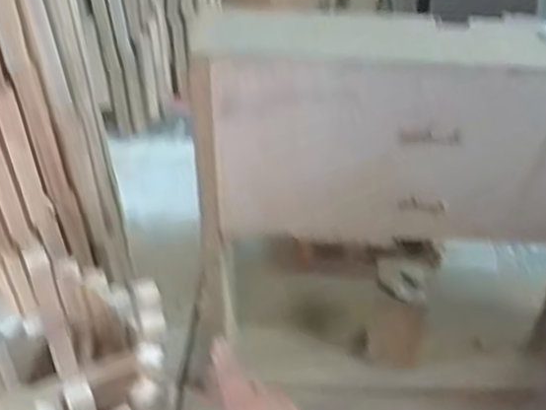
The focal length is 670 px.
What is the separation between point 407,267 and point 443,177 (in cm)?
17.4

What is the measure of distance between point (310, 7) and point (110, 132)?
1.919ft

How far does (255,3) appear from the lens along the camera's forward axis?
135.8 cm

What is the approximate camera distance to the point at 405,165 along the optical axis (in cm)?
54.7

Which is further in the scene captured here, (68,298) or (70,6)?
(70,6)

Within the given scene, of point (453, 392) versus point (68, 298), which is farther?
point (453, 392)

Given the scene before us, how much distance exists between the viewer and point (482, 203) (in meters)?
0.57

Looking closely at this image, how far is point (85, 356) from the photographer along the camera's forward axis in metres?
0.66

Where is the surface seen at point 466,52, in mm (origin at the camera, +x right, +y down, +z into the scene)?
(150, -118, 503)

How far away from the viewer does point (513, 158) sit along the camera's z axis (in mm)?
540

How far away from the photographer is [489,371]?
0.72 meters

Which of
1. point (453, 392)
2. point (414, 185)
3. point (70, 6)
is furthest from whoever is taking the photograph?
point (70, 6)

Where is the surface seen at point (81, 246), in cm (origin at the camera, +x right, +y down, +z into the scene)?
(-19.4, 4.2, 71.1)

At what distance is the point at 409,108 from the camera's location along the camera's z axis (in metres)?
0.52

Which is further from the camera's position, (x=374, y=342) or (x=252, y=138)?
(x=374, y=342)

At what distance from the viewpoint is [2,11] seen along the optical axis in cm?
52.9

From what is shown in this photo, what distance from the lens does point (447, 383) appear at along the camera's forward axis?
2.323 ft

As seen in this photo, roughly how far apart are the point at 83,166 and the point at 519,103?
0.41m

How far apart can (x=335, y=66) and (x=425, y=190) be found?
13.9 centimetres

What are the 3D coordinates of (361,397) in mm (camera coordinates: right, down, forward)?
(94, 202, 715)

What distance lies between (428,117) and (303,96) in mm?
101

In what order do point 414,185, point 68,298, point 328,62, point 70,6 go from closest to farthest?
point 328,62, point 414,185, point 68,298, point 70,6

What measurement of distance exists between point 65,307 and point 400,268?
332mm
